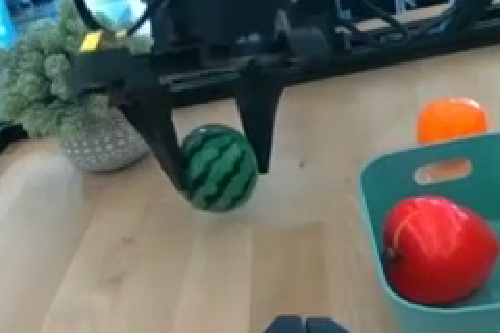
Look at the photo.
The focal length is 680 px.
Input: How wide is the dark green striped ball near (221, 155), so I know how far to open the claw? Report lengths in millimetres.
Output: about 48 mm
